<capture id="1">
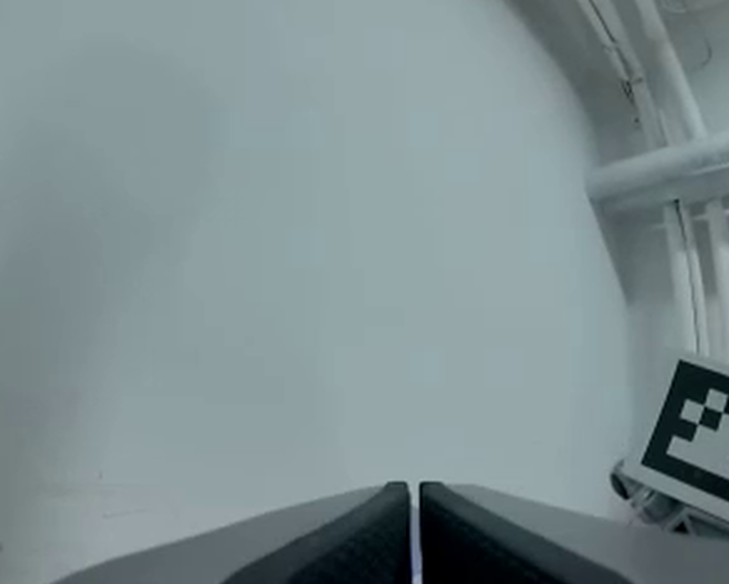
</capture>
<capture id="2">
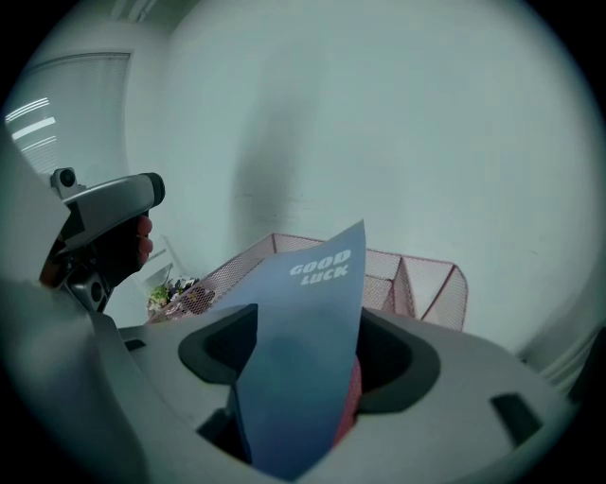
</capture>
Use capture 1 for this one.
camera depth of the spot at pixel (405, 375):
57.7 centimeters
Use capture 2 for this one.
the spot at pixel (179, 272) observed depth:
91.9 centimeters
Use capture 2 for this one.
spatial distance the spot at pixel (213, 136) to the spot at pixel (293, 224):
45.7 centimeters
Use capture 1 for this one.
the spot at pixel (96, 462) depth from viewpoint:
30.3 centimeters
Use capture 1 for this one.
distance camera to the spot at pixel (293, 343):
46.6 centimeters
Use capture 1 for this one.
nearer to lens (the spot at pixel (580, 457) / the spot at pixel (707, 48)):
The spot at pixel (580, 457)
